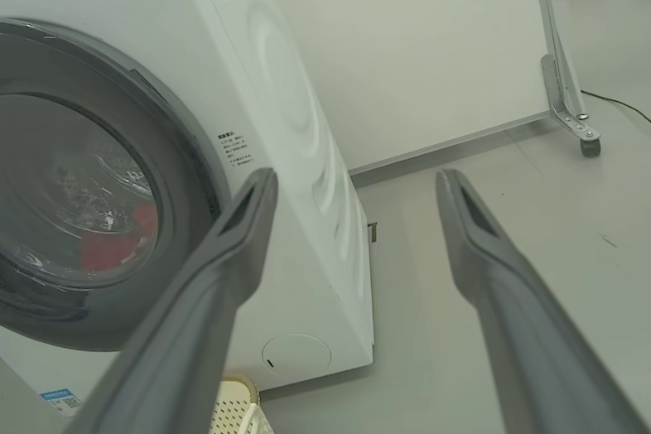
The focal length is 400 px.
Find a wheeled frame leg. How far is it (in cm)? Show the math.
Pixel: (585, 132)
Edges: (541, 66), (594, 156)
Apparent size = √((594 - 541)² + (156 - 66)²) = 104 px
True size ≈ 25.7 cm
Distance = focal length · true size / apparent size = 400 · 25.7 / 104 = 98.8 cm
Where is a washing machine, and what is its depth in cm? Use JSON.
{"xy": [63, 87], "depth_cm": 45.5}
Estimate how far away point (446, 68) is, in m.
1.027
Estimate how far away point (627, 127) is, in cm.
100.0
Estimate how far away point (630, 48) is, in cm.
142.9
